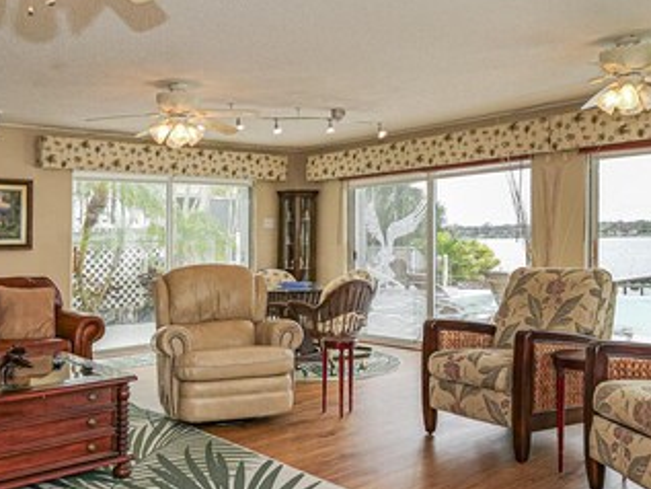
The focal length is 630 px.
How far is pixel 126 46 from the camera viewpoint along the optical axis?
11.6 feet

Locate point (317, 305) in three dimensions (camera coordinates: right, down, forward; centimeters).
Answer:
(-11, 54, 590)

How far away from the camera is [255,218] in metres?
7.99

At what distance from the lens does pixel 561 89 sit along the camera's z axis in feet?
16.9

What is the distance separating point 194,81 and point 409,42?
158 centimetres

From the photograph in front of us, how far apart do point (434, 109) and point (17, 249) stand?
4.26 meters

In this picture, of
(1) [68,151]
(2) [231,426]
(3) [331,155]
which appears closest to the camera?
(2) [231,426]

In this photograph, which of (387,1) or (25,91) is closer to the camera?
(387,1)

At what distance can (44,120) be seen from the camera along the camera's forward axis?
5.75 meters

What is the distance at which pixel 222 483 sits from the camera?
328 centimetres

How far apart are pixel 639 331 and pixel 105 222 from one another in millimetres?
5158

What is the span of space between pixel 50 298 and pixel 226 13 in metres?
2.97

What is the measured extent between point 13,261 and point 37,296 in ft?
5.10

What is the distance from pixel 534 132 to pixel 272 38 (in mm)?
3148

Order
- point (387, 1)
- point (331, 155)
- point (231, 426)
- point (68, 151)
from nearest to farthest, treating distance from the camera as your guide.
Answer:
1. point (387, 1)
2. point (231, 426)
3. point (68, 151)
4. point (331, 155)

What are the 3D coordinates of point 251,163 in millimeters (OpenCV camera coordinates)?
(-925, -997, 7635)

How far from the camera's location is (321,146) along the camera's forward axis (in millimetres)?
7933

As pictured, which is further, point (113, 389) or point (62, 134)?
point (62, 134)

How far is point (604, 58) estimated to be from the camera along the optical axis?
3.76m

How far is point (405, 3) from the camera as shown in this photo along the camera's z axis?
10.0 feet

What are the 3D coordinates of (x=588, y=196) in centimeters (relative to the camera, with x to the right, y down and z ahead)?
(220, -43, 578)

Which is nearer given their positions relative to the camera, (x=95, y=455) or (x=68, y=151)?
(x=95, y=455)

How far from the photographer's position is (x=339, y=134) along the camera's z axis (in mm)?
7153
